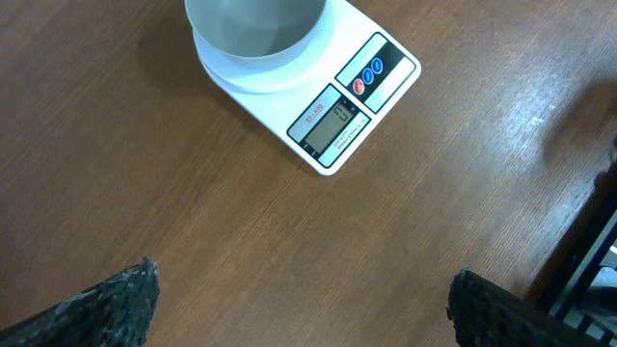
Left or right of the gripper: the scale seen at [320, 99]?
right
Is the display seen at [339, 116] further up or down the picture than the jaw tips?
up
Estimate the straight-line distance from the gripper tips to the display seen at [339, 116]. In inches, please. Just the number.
9.2
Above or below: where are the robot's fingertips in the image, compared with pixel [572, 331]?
above
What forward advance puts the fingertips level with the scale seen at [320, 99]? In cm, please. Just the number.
23.8
